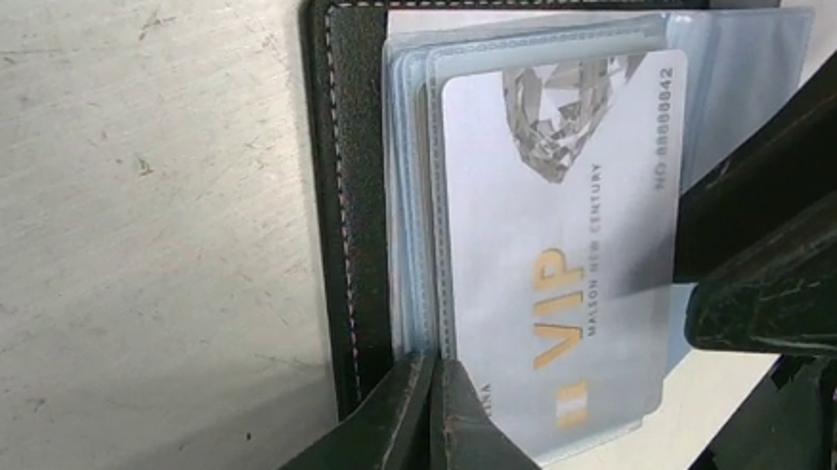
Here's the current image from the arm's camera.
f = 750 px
Question: In a list sorted by increasing x-coordinate, would an object exactly at the image centre come before or after the white credit card at (560, 167)?
Answer: before

Question: For a grab at the centre of this view, which way would the grab be too far relative to the white credit card at (560, 167), left or right?
Answer: left

